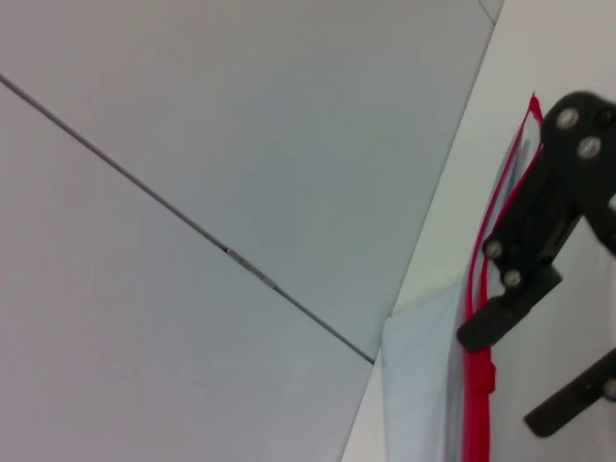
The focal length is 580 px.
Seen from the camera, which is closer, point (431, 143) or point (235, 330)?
point (235, 330)

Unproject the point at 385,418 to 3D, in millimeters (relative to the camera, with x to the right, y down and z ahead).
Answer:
(61, 134, 426)

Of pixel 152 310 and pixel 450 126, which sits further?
pixel 450 126

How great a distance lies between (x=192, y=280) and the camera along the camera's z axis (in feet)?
1.208

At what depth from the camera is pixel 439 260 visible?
0.481m

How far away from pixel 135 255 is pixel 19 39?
0.129 meters

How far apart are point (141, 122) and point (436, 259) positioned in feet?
0.856

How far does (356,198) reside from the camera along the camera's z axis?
46.7 centimetres

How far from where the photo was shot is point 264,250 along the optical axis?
406mm

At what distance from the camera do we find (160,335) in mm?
353

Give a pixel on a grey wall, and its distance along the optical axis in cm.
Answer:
(193,144), 37.2 cm

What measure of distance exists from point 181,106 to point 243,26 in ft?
0.256

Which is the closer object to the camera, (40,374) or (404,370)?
(40,374)

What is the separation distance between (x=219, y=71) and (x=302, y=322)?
184 millimetres

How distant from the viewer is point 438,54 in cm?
54.6

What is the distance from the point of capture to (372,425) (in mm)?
431

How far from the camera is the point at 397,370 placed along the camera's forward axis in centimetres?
44.4

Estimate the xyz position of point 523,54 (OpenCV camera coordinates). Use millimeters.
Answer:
(211, -171, 563)
